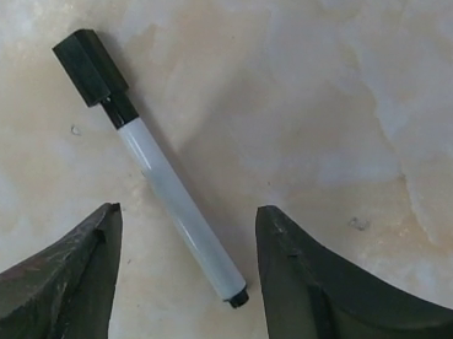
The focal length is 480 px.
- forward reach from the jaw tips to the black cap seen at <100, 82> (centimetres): 3.2
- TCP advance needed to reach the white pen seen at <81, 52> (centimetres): 3.9
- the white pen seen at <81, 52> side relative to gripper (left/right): left
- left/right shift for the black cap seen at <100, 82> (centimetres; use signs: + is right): -2.8
